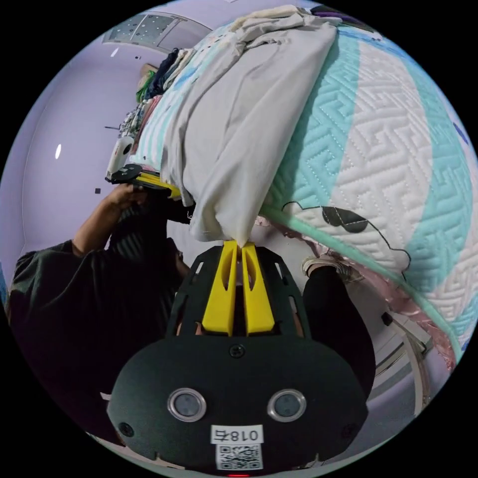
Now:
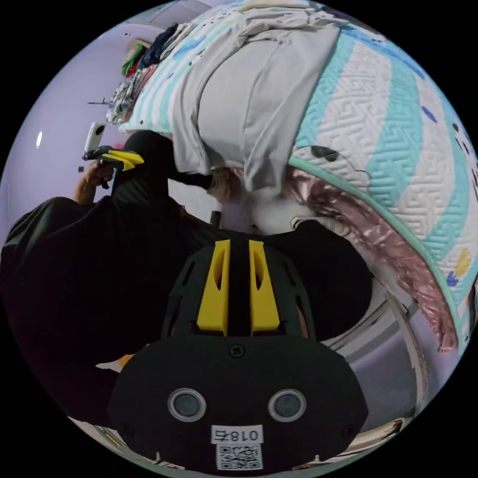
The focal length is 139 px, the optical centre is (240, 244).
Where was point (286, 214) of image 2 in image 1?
[297, 256]
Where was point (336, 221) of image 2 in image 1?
[353, 266]
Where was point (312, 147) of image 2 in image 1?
[324, 209]
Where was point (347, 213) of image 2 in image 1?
[368, 277]
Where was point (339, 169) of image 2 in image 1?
[366, 243]
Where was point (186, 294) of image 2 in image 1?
on the gripper
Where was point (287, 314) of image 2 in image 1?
on the gripper
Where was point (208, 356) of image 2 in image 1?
on the gripper
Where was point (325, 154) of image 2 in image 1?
[346, 221]
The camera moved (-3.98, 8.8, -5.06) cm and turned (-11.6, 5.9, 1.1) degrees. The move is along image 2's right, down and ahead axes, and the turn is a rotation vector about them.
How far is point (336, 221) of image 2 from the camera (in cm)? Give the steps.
Same point in image 1: (353, 266)
Lens distortion: too large to triangulate
Depth by eye ~ 54.7 cm
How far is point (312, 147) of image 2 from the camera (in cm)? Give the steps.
Same point in image 1: (324, 209)
Lens distortion: too large to triangulate
Depth by eye ~ 16.7 cm
